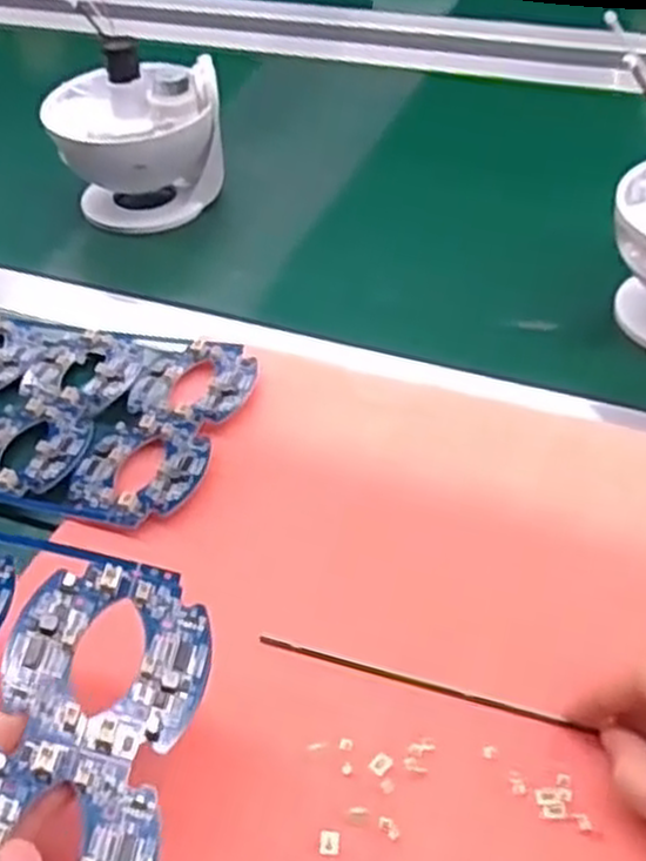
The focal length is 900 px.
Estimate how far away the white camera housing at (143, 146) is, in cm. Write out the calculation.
Edge pixels: (131, 37), (131, 234)
Actual size: about 13.8 cm
Apparent size = 234 - 37 = 197 px
Distance from the camera = focal length * actual size / apparent size = 900 * 13.8 / 197 = 63.0 cm
